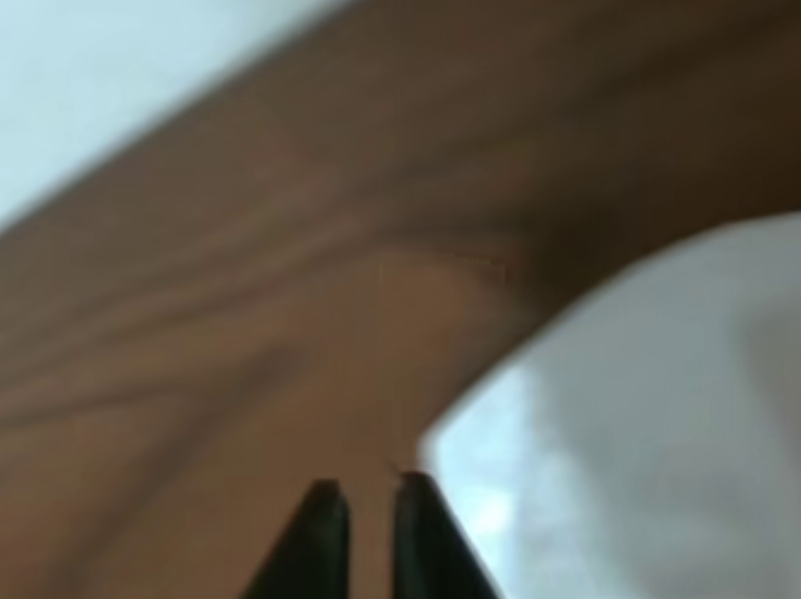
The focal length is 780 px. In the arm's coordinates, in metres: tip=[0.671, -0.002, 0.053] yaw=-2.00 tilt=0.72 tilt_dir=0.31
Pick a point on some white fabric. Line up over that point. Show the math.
White fabric: pixel (792, 475)
Going straight down, the gripper lands at: (529, 462)
Error right in the picture ≈ 0.043 m
Error up in the picture ≈ 0.002 m
Picture right, in the arm's axes = (cos(yaw), sin(yaw)) = (cos(-2.00), sin(-2.00)) = (-0.416, -0.909)
Picture up, in the arm's axes = (-sin(yaw), cos(yaw)) = (0.909, -0.416)
Move = error right × picture right + error up × picture up = 0.043 × (-0.416, -0.909) + 0.002 × (0.909, -0.416) = (-0.016, -0.040) m
New position = tip + move = (0.671, -0.002) + (-0.016, -0.040) = (0.655, -0.042) m
Distance to move = √((-0.016)² + (-0.040)²) = 0.043 m
Already lined up (within 0.02 m)? 0.043 ≥ 0.02, so no
